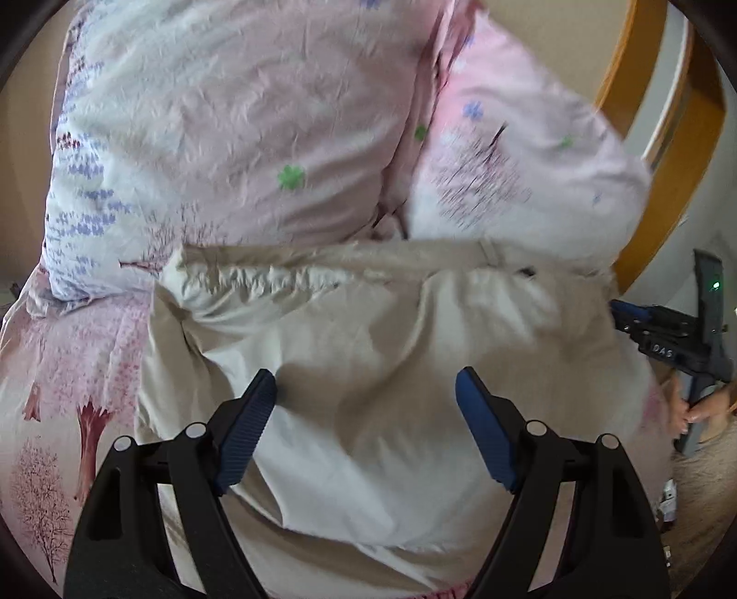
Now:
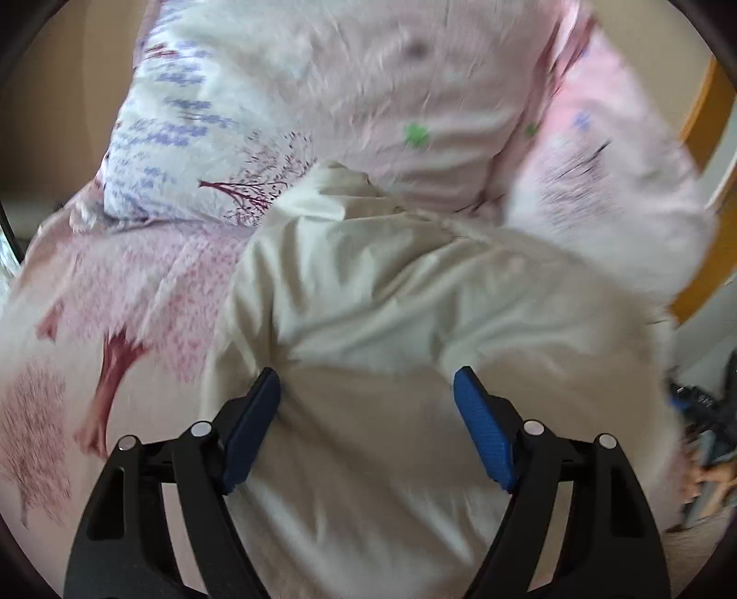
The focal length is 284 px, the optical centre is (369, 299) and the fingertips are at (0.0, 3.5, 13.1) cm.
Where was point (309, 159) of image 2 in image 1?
[200, 227]
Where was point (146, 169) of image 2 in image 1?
[77, 258]
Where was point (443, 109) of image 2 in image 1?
[314, 143]
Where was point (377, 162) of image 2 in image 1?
[257, 214]
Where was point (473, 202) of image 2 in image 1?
[371, 218]
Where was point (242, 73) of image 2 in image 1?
[130, 158]
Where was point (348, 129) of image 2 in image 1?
[226, 190]
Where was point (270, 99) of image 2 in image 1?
[157, 179]
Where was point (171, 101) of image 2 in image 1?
[82, 193]
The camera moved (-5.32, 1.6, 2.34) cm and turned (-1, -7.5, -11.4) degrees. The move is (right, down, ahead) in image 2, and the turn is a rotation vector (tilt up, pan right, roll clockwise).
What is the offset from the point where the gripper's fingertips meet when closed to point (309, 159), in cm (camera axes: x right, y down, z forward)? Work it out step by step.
Same point in image 1: (200, 227)
Lens distortion: too large to triangulate
Estimated depth ≈ 18.9 cm
Right of the camera ≈ -4.4 cm
Down from the camera ≈ -10.4 cm
Offset = (right, down, depth) - fingertips = (-4.4, -10.4, 18.9) - (0.0, 3.5, 13.1) = (-4.4, -13.9, 5.8) cm
Between the fingers? no
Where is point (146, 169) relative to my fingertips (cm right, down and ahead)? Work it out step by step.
Same point in image 1: (77, 258)
Lens distortion: large, but it mostly cancels out here
Corrected for the turn = (77, 258) rotated by (1, 7.5, 11.4) degrees = (156, 210)
Parallax in y = 210 - 169 = 41 px
Pixels from centre = 210 - 299 = -89 px
Depth = (focal length · move down - pixels from centre · move ahead) / parallax = (284 · 1.6 - (-89) · 2.34) / 41 = (454.4 - (-208.26)) / 41 = 662.66 / 41 = 16.2 cm
Right of the camera ≈ -18.5 cm
Down from the camera ≈ -10.8 cm
Offset = (right, down, depth) - fingertips = (-18.5, -10.8, 16.2) - (0.0, 3.5, 13.1) = (-18.5, -14.3, 3.1) cm
Between the fingers? no
